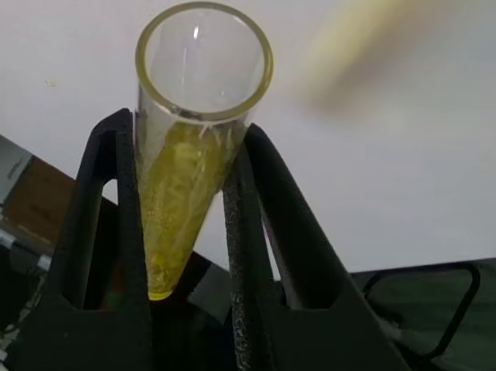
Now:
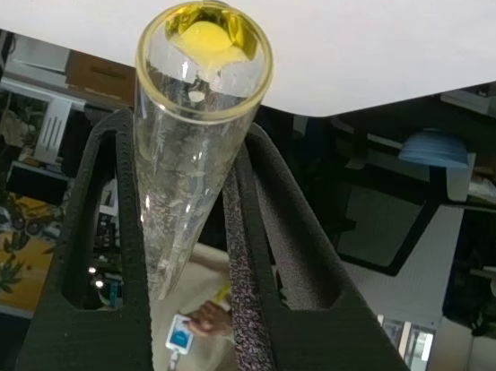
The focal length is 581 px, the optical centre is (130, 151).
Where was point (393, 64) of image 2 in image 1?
[344, 225]
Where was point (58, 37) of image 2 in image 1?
[24, 134]
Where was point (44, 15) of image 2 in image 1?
[18, 107]
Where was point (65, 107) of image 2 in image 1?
out of view
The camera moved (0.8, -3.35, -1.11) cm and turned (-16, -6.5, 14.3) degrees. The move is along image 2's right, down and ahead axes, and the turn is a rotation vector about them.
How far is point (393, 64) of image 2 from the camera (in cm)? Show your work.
Match in image 1: (344, 225)
Lens distortion: small
With the camera's turn undone = (344, 225) rotated by (16, 6.5, -14.3) degrees = (418, -5)
Shift in y = -5 - 64 = -69 px
Pixels from centre = -5 - 151 = -156 px
Depth = (focal length × move down - pixels from centre × move ahead) / shift = (581 × (-3.35) - (-156) × (-1.11)) / (-69) = (-1946.35 - 173.16) / (-69) = -2119.51 / (-69) = 30.7 cm
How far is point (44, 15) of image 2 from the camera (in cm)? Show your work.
Match in image 1: (18, 107)
Lens distortion: small
With the camera's turn undone = (18, 107) rotated by (16, 6.5, -14.3) degrees = (52, -38)
Shift in y = -38 - 15 = -53 px
Pixels from centre = -38 - 151 = -189 px
Depth = (focal length × move down - pixels from centre × move ahead) / shift = (581 × (-3.35) - (-189) × (-1.11)) / (-53) = (-1946.35 - 209.79) / (-53) = -2156.14 / (-53) = 40.7 cm
